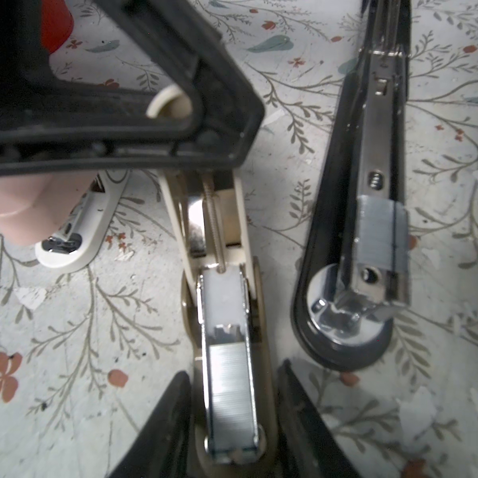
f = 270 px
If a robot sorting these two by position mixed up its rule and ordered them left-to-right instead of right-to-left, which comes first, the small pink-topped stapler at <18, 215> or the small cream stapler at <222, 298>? the small pink-topped stapler
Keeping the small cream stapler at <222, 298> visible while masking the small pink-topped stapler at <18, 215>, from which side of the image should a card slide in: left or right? left
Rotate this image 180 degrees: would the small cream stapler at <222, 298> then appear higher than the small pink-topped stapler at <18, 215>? yes
